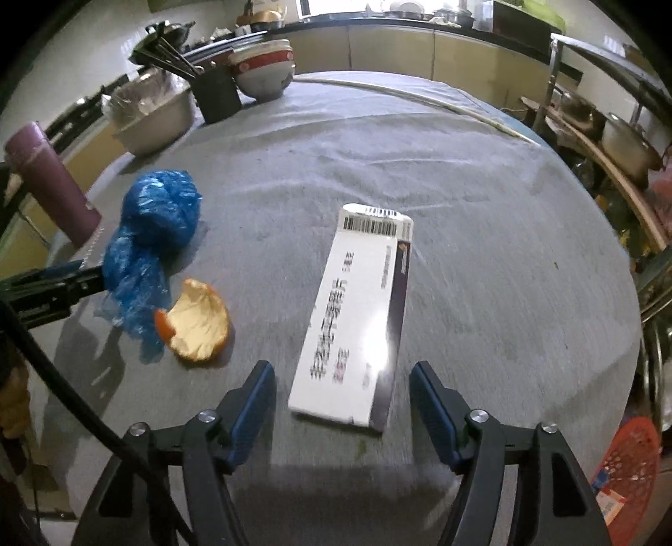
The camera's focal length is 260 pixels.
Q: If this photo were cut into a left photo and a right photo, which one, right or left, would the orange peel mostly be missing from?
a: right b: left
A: a
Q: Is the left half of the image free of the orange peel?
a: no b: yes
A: a
